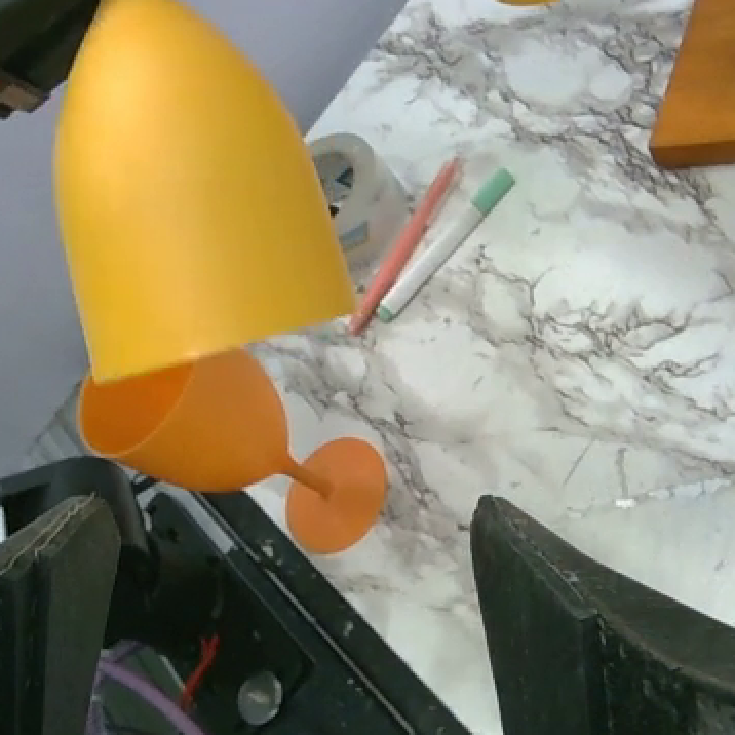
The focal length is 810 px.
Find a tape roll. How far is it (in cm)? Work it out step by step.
Pixel: (366, 198)
Opposite edges: (345, 134), (384, 253)
Size in the image = sqrt((384 - 345)^2 + (253 - 134)^2) = 125 px
Real size: about 9.2 cm
Distance from the camera = focal length * real size / size in the image = 810 * 9.2 / 125 = 59.6 cm
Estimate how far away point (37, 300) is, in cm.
67.3
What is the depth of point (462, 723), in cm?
38.7
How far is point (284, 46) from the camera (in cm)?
68.8
